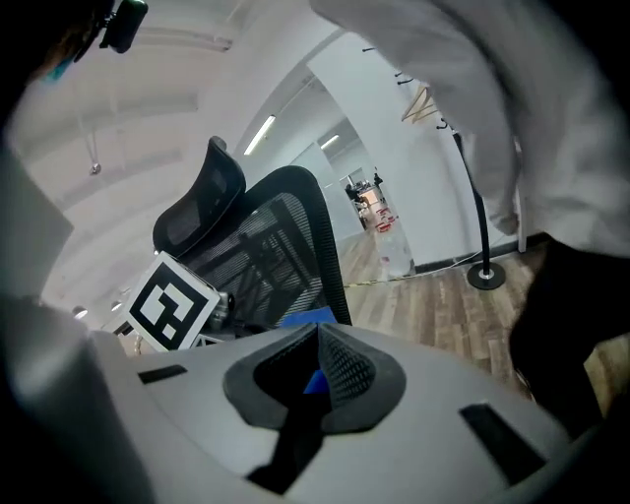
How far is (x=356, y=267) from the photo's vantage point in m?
2.014

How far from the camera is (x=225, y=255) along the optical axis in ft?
0.956

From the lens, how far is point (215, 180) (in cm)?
23.5

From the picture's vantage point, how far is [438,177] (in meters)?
0.810

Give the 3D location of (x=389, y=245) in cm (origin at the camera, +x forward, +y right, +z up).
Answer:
(128.5, 63.6, 5.1)

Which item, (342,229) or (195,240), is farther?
(342,229)

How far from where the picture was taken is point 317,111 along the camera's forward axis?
241.6 centimetres

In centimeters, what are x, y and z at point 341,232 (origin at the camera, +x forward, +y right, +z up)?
(367.1, 54.0, 45.7)

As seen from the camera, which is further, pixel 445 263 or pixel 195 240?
pixel 445 263

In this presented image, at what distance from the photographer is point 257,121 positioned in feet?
4.219

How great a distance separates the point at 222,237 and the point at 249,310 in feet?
0.542

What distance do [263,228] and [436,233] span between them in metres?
1.267

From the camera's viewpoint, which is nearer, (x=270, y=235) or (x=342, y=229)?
(x=270, y=235)

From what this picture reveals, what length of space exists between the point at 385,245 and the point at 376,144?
853 mm

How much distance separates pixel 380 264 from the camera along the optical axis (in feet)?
5.722

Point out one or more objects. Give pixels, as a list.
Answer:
- cloth (307, 318)

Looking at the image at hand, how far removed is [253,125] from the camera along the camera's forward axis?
1.315 m

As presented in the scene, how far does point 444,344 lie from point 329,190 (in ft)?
10.848
